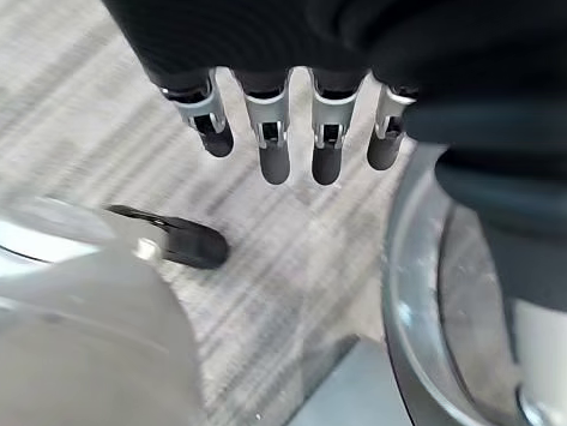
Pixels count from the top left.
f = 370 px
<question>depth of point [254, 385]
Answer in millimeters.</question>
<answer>592 mm.</answer>
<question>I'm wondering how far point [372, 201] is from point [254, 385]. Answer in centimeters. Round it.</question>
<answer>37 cm.</answer>
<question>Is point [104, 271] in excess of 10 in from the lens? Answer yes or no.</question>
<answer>No.</answer>
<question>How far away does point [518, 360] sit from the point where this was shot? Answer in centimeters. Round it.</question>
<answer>7 cm.</answer>
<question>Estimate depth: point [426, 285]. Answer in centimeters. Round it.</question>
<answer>37 cm.</answer>
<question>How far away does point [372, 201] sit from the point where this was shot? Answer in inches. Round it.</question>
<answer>26 in.</answer>
